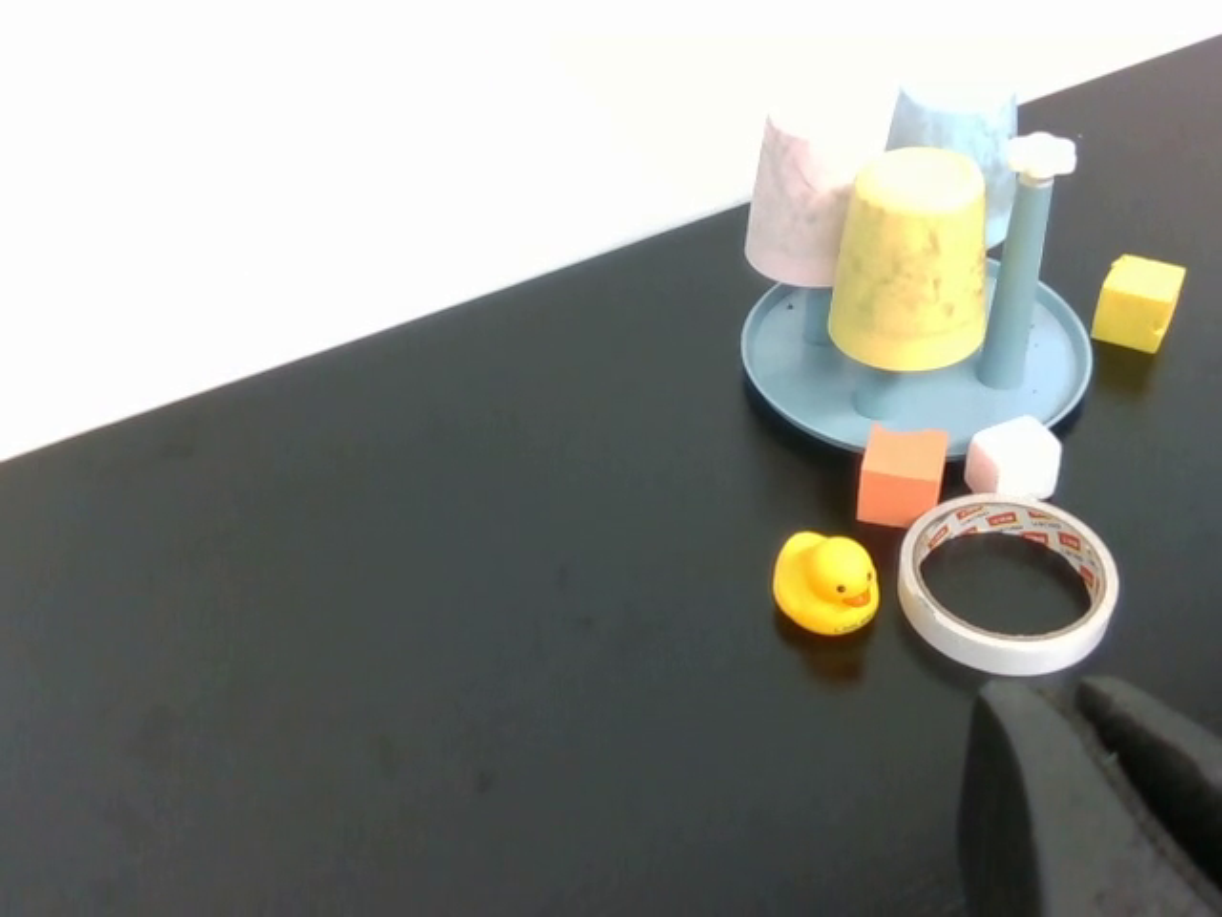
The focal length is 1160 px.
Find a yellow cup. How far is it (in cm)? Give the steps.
Pixel: (909, 268)
Opposite edges: (907, 149), (907, 369)
Apparent size = 369 - 149 = 220 px
True size ≈ 11.1 cm
Distance from the camera = focal length × true size / apparent size = 1160 × 11.1 / 220 = 58.5 cm
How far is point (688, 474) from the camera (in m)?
0.655
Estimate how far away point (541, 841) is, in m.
0.493
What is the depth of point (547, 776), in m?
0.517
